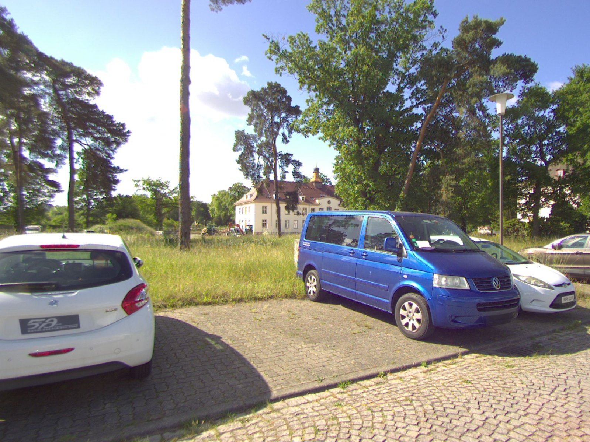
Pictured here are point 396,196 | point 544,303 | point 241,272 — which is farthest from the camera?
point 396,196

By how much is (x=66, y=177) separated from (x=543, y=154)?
176ft

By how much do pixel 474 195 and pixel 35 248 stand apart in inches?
2461

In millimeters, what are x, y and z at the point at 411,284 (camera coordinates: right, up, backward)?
(1743, -911, -5325)

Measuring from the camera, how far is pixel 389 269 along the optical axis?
575 centimetres

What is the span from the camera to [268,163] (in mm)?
53346

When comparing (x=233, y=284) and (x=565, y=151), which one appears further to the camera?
(x=565, y=151)

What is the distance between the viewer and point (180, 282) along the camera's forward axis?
8.05 meters

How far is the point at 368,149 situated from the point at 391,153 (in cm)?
396

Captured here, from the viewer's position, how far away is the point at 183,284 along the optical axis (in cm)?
801

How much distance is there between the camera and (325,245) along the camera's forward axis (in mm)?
7466

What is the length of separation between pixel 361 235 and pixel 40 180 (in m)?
53.3

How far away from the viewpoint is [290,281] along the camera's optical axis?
870cm

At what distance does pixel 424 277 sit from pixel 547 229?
166 ft

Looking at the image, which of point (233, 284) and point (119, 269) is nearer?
point (119, 269)

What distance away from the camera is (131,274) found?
3867 millimetres

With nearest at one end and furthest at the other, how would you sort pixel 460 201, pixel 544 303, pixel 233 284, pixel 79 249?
pixel 79 249 → pixel 544 303 → pixel 233 284 → pixel 460 201

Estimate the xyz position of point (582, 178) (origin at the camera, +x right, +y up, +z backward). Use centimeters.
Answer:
(3218, 455, -3883)

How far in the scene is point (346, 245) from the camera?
692 centimetres

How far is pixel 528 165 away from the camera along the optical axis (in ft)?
113

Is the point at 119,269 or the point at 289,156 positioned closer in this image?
the point at 119,269

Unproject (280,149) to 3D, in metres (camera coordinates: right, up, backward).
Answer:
(-1.98, 9.94, -52.80)

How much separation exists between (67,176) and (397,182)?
3558 centimetres
